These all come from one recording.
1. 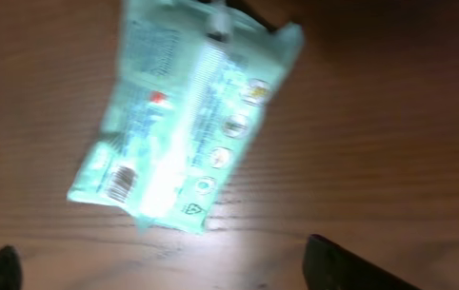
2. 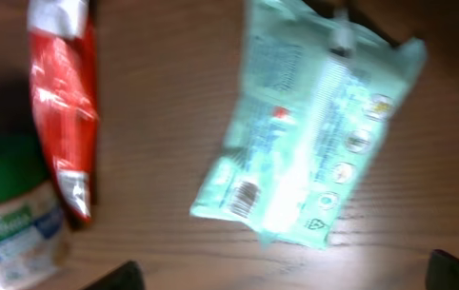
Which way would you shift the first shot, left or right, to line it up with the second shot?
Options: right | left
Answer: right
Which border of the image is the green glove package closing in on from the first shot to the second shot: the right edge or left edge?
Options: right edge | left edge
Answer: right edge
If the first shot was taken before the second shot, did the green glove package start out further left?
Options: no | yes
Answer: yes
